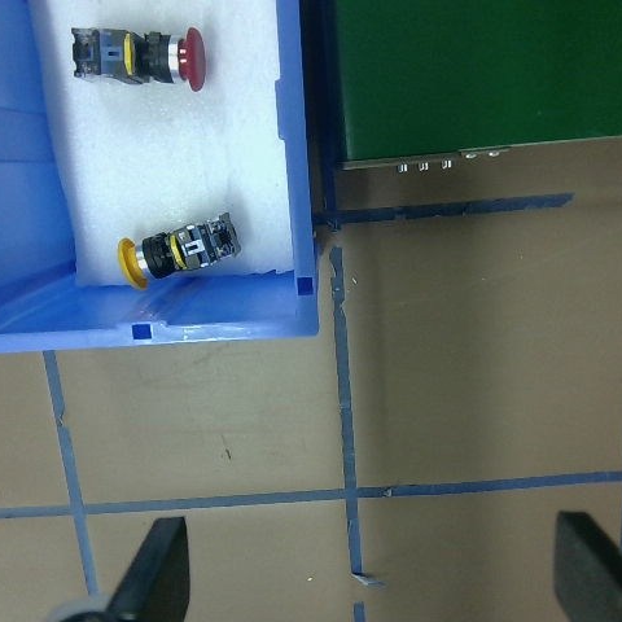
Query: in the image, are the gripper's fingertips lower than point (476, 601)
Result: No.
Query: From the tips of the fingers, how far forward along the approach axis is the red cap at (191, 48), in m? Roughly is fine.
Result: The along-axis distance from the fingertips to the red cap at (191, 48) works out to 0.24 m.
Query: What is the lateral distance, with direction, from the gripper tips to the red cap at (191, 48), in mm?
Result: Centering the tool tip on the red cap at (191, 48) calls for a sideways translation of 94 mm left.
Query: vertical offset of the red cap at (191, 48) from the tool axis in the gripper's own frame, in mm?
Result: The gripper's vertical error to the red cap at (191, 48), expressed in its own frame, is 202 mm up.
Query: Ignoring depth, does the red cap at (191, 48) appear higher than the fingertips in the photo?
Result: Yes.
